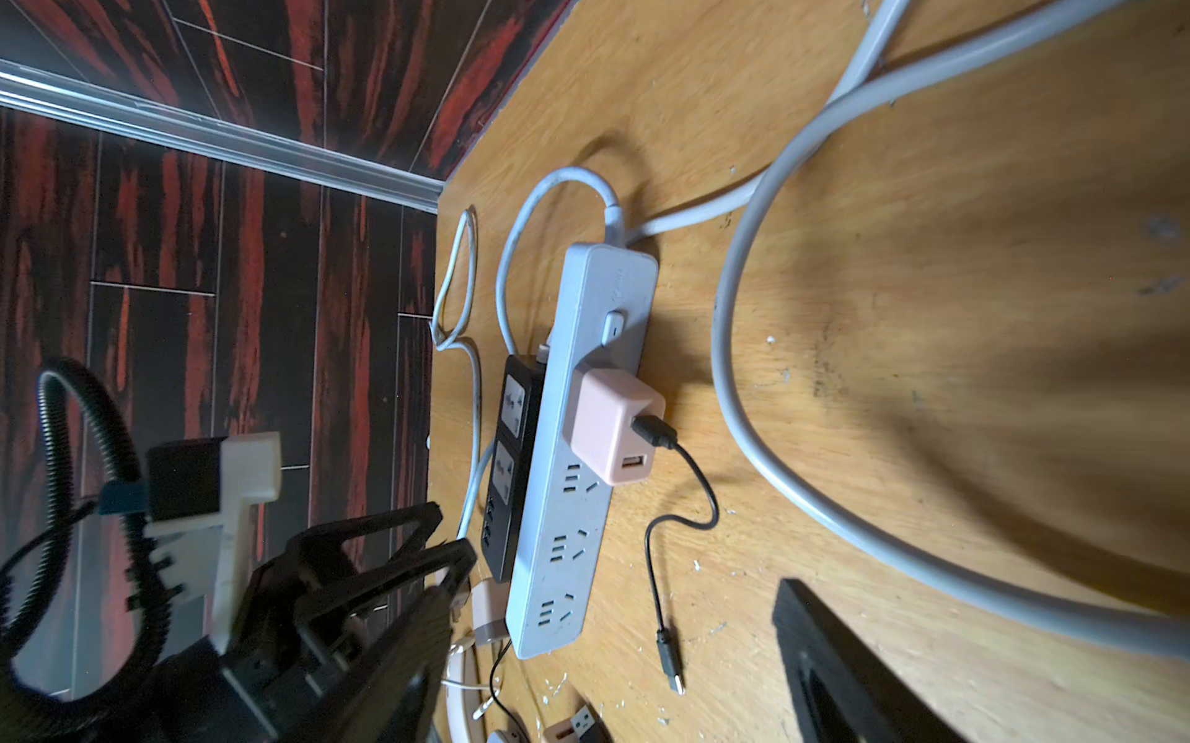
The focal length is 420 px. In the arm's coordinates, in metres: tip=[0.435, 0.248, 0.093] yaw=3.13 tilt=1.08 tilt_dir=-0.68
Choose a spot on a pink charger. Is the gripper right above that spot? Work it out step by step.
Pink charger: at (617, 398)
Spot straight below the gripper: (820, 548)
Error right in the picture ≈ -0.062 m
Error up in the picture ≈ 0.048 m
Picture right, in the arm's axes = (cos(yaw), sin(yaw)) = (cos(3.13), sin(3.13)) = (-1.000, 0.012)
Picture up, in the arm's axes = (-sin(yaw), cos(yaw)) = (-0.012, -1.000)
Move = error right × picture right + error up × picture up = -0.062 × (-1.000, 0.012) + 0.048 × (-0.012, -1.000) = (0.061, -0.049) m
Target = tip + move = (0.435, 0.248) + (0.061, -0.049) = (0.496, 0.199) m
Distance to move = √(0.061² + (-0.049)²) = 0.078 m
Lined up (within 0.02 m)? 0.078 ≥ 0.02, so no
